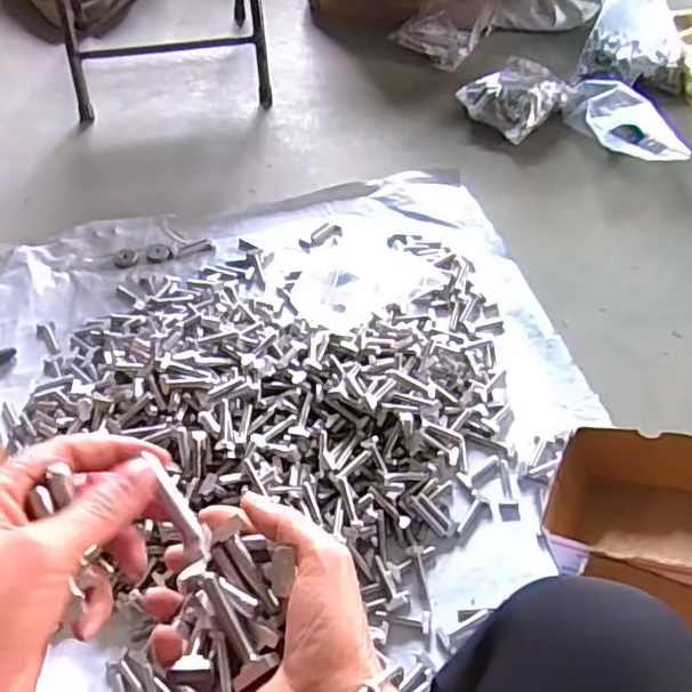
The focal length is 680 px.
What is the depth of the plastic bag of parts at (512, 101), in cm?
114.8
